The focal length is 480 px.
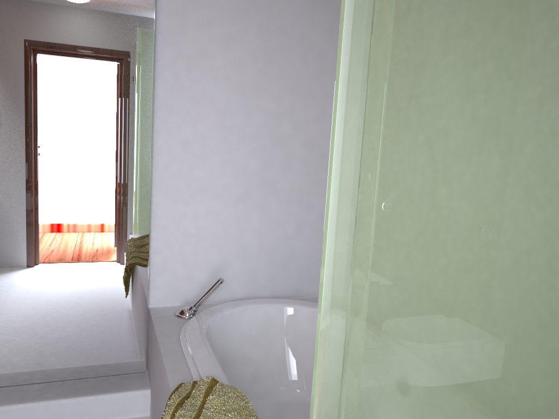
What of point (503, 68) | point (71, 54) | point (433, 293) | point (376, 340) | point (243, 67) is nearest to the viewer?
point (503, 68)

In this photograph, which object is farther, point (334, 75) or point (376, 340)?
point (334, 75)

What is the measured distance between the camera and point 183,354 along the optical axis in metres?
1.84

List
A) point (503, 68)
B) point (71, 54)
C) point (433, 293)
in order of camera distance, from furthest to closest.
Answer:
point (71, 54)
point (433, 293)
point (503, 68)

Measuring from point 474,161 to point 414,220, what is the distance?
94 millimetres

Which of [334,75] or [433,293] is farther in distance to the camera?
[334,75]

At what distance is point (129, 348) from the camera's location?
2301 mm

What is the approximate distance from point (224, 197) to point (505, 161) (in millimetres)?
2055

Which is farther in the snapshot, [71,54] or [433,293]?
[71,54]

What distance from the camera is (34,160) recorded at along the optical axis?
204 centimetres

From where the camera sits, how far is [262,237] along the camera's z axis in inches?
97.2

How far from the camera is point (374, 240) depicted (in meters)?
0.53

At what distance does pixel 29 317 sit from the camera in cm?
213

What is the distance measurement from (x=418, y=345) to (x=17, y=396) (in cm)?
216

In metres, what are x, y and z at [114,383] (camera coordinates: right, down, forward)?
(-0.76, 0.80, 2.24)

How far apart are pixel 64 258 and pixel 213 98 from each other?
0.99m

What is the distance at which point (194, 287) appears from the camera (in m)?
2.39

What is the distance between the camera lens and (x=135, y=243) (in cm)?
224

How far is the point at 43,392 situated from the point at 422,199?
2.19 metres

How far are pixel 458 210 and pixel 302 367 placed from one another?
2.08 metres

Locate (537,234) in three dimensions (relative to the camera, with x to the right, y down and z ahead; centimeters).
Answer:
(18, 2, 33)

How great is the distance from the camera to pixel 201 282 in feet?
7.86

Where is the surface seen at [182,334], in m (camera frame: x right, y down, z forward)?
(-0.40, 0.52, 2.00)
